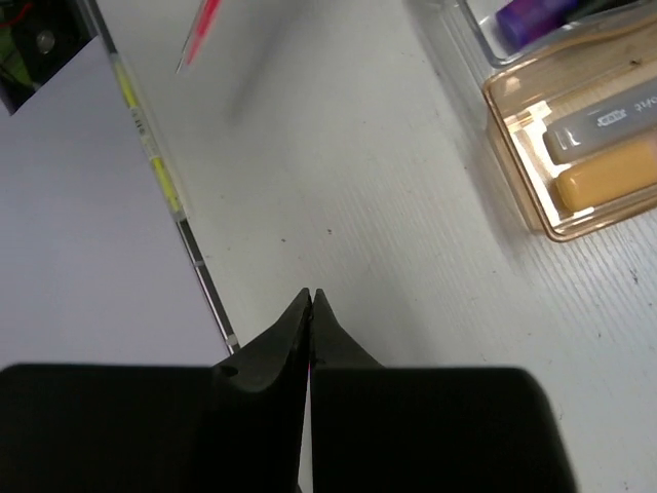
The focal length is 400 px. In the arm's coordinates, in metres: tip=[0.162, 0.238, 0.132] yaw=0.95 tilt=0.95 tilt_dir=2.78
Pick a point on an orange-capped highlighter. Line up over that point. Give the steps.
Orange-capped highlighter: pixel (623, 169)
Spot straight below the gripper: (380, 281)
Error right in the image ≈ 0.128 m
Error up in the image ≈ 0.061 m
Image right, in the arm's axes = (cos(yaw), sin(yaw)) = (cos(0.95), sin(0.95)) = (0.582, 0.813)
Image up, in the arm's axes = (-sin(yaw), cos(yaw)) = (-0.813, 0.582)
Move = error right × image right + error up × image up = 0.128 × (0.582, 0.813) + 0.061 × (-0.813, 0.582) = (0.025, 0.140) m
New position = tip + move = (0.162, 0.238) + (0.025, 0.140) = (0.187, 0.378) m
Length of the move = √(0.025² + 0.140²) = 0.142 m
Already lined up (within 0.02 m)? 0.142 ≥ 0.02, so no
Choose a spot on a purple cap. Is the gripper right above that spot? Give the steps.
Purple cap: pixel (526, 21)
Spot straight below the gripper: (380, 281)
Error right in the image ≈ 0.084 m
Error up in the image ≈ 0.145 m
Image right, in the arm's axes = (cos(yaw), sin(yaw)) = (cos(0.95), sin(0.95)) = (0.582, 0.813)
Image up, in the arm's axes = (-sin(yaw), cos(yaw)) = (-0.813, 0.582)
Move = error right × image right + error up × image up = 0.084 × (0.582, 0.813) + 0.145 × (-0.813, 0.582) = (-0.069, 0.153) m
New position = tip + move = (0.162, 0.238) + (-0.069, 0.153) = (0.093, 0.391) m
Length of the move = √((-0.069)² + 0.153²) = 0.168 m
Lined up (within 0.02 m)? 0.168 ≥ 0.02, so no
